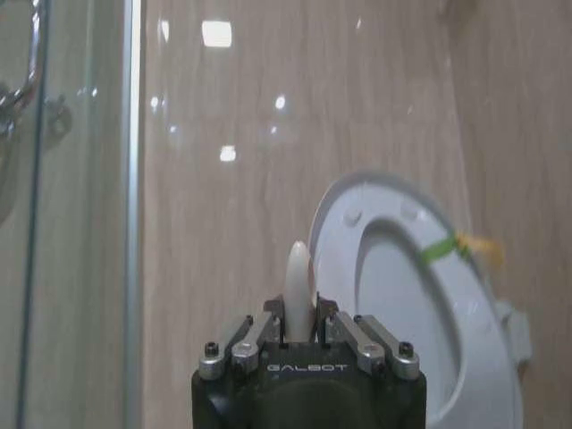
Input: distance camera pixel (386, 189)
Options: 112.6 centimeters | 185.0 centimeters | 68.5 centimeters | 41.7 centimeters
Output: 68.5 centimeters
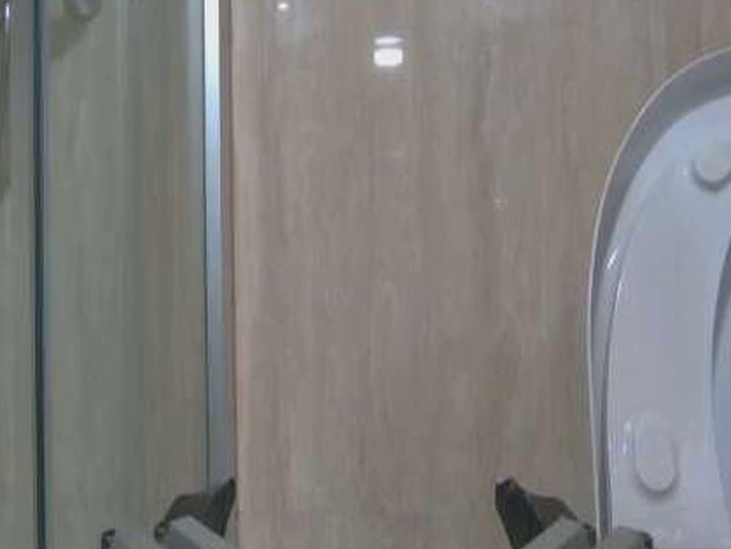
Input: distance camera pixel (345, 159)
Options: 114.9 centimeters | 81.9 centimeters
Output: 81.9 centimeters
